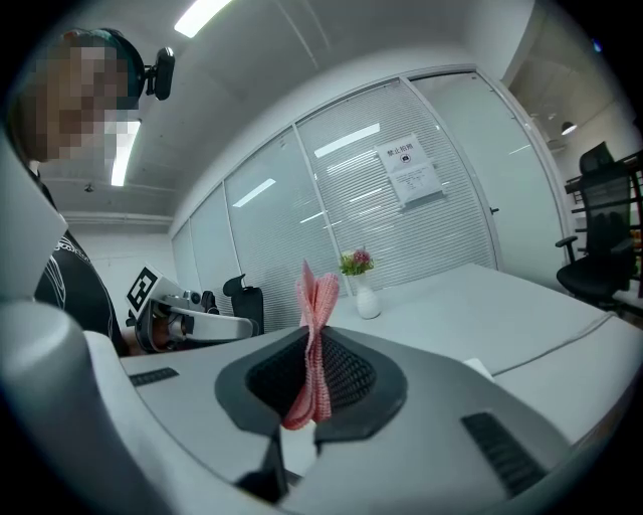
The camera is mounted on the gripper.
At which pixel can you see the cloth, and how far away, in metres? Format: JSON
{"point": [318, 302], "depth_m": 0.1}
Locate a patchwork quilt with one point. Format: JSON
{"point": null}
